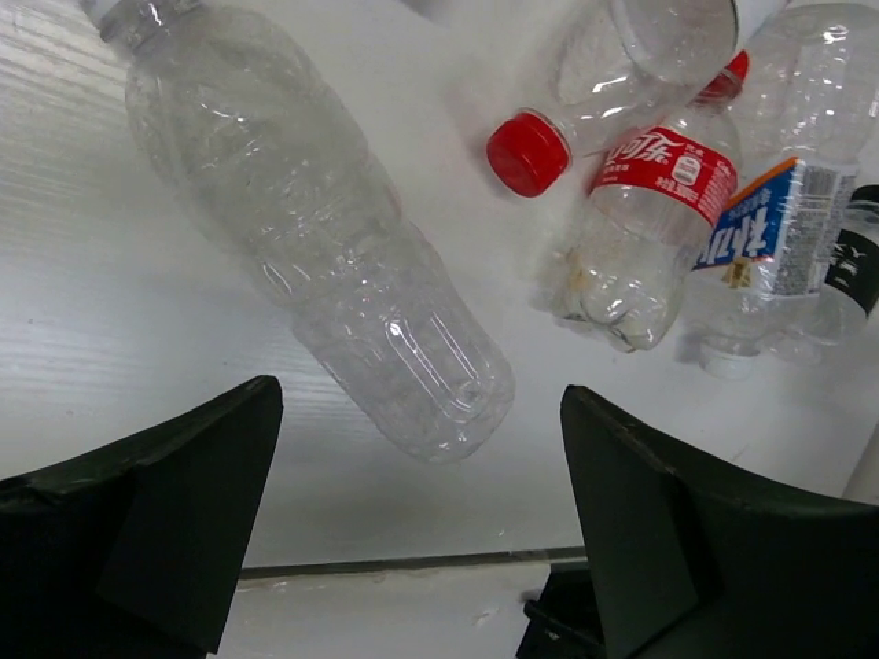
Horizontal move in the image needed to bring the red cap @ (529, 157) to the white cap @ (721, 364): right.
toward the red cap @ (529, 157), the camera-relative depth direction for the white cap @ (721, 364): closer
The answer for where the red cap @ (529, 157) is vertically in the image relative to the white cap @ (721, 364) is up.
